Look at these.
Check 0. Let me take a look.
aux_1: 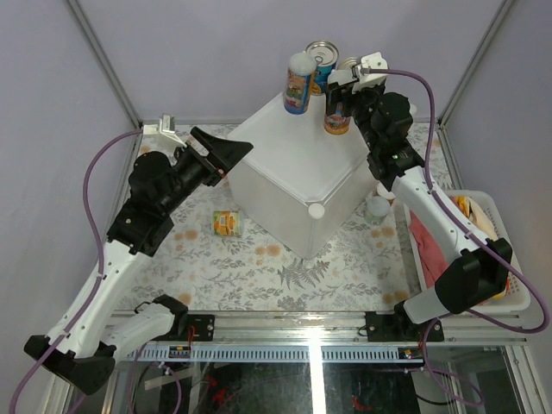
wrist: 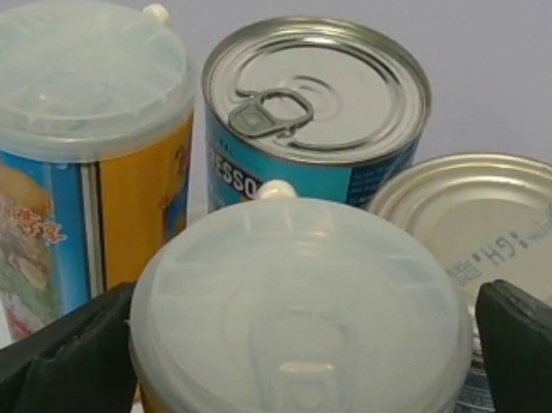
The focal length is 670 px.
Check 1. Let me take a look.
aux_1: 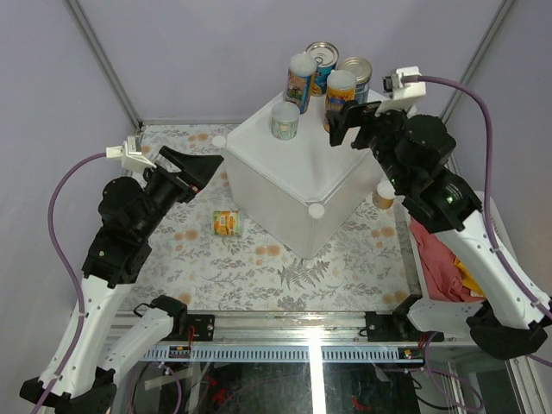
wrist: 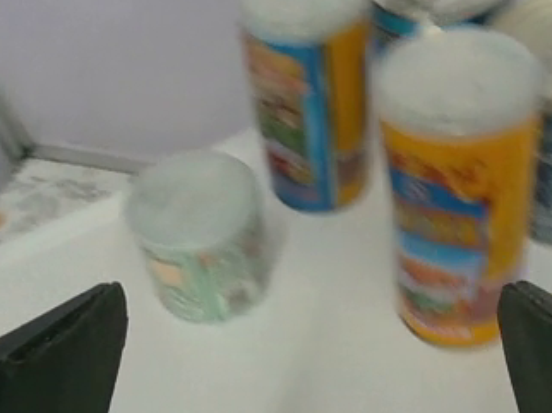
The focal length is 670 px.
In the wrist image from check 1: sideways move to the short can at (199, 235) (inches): left: 2.2
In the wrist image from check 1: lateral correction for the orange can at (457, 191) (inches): right: 2.2
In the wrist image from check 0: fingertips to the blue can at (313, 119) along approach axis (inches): 4.0
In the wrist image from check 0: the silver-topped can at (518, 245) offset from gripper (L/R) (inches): right: 2.3
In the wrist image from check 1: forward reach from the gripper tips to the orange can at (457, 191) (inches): 3.6
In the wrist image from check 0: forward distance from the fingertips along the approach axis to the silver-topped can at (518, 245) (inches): 1.4
